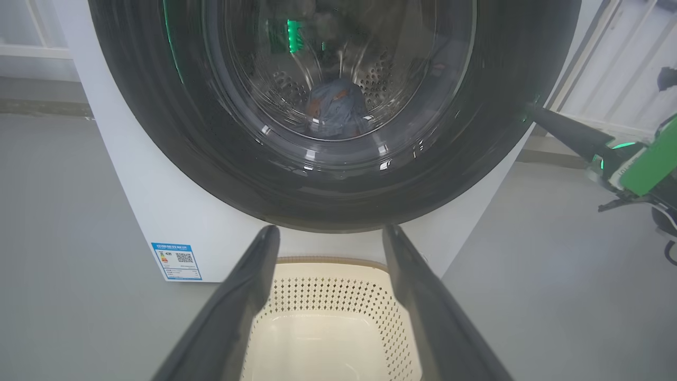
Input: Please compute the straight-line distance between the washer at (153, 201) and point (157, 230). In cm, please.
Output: About 6.6 cm.
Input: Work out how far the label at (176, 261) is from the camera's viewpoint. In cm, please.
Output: About 46.7 cm.
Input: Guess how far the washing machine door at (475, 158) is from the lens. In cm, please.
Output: About 32.3 cm.
